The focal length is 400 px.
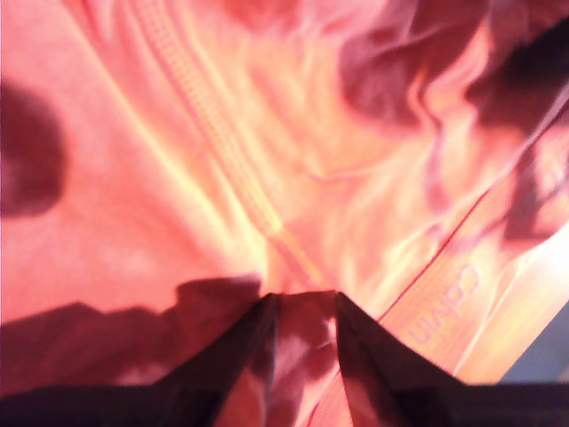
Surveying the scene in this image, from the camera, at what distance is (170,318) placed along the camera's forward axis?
106 millimetres

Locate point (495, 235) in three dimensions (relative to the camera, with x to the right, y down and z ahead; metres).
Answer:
(0.078, 0.005, 0.157)

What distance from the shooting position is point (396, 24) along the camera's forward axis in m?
0.11

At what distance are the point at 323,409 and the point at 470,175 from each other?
97mm

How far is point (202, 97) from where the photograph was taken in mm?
93

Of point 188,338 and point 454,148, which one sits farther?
point 454,148

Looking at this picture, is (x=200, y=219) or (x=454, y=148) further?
(x=454, y=148)

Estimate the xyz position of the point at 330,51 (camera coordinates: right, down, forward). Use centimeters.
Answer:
(0.9, -4.5, 10.6)

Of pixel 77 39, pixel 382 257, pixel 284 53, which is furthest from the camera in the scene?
pixel 382 257

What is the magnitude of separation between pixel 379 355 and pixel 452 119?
0.09 m

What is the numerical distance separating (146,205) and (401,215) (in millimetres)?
79

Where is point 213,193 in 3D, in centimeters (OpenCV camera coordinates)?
(-2.0, -0.7, 10.2)

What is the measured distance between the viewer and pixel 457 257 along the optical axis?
0.15 metres

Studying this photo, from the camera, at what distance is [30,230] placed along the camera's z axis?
86 mm

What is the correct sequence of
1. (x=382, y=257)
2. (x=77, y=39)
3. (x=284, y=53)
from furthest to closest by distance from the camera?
(x=382, y=257) > (x=284, y=53) > (x=77, y=39)

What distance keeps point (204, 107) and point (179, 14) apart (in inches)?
0.76

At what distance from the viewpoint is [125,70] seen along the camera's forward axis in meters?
0.09

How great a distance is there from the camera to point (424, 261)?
0.14 meters

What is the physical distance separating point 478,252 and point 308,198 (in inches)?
3.13

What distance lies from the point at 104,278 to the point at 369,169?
0.261ft

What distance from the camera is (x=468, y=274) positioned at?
0.16m

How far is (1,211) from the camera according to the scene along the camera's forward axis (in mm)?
83
